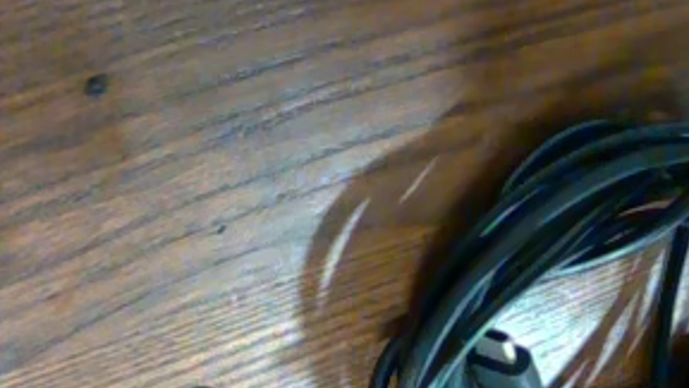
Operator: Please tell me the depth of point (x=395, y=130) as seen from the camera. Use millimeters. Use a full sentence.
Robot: In this image, the depth of point (x=395, y=130) is roughly 131 millimeters.
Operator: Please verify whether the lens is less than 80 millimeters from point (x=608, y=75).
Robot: No.
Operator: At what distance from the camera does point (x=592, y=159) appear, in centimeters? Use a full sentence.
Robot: Point (x=592, y=159) sits 14.3 centimeters from the camera.
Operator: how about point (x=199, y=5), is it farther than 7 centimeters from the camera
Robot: Yes.
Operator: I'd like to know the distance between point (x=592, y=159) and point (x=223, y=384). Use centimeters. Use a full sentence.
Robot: The distance separating point (x=592, y=159) and point (x=223, y=384) is roughly 7.7 centimeters.
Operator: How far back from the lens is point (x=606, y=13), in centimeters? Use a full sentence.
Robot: The distance between the lens and point (x=606, y=13) is 14.3 centimeters.
